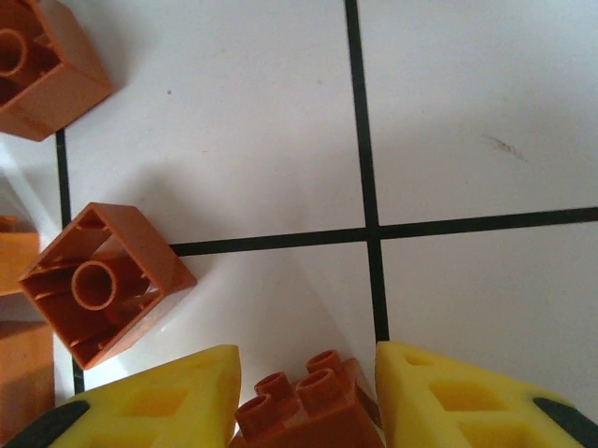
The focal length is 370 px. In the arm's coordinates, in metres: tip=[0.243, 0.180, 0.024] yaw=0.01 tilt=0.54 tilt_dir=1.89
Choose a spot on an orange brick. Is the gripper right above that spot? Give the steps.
Orange brick: pixel (305, 411)
Spot straight below the gripper: (306, 364)
Gap right in the image ~ 0.002 m
Gap up in the image ~ -0.007 m
Image right, in the arm's axes = (cos(yaw), sin(yaw)) = (cos(0.01), sin(0.01)) = (1.000, 0.010)
Image up, in the arm's axes = (-sin(yaw), cos(yaw)) = (-0.010, 1.000)
Move = gap right * image right + gap up * image up = 0.002 * (1.000, 0.010) + (-0.007) * (-0.010, 1.000) = (0.002, -0.007) m
Target = tip + move = (0.243, 0.180) + (0.002, -0.007) = (0.245, 0.173) m
Length of the move = sqrt(0.002**2 + (-0.007)**2) = 0.007 m
Lined up (within 0.02 m)? 0.007 < 0.02, so yes
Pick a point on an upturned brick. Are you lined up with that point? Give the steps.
Upturned brick: pixel (103, 280)
Spot straight below the gripper: (306, 364)
Gap right in the image ~ -0.059 m
Gap up in the image ~ 0.021 m
Image right, in the arm's axes = (cos(yaw), sin(yaw)) = (cos(0.01), sin(0.01)) = (1.000, 0.010)
Image up, in the arm's axes = (-sin(yaw), cos(yaw)) = (-0.010, 1.000)
Move = gap right * image right + gap up * image up = -0.059 * (1.000, 0.010) + 0.021 * (-0.010, 1.000) = (-0.059, 0.020) m
Target = tip + move = (0.243, 0.180) + (-0.059, 0.020) = (0.184, 0.200) m
Length of the move = sqrt((-0.059)**2 + 0.020**2) = 0.062 m
Lined up (within 0.02 m)? 0.062 >= 0.02, so no
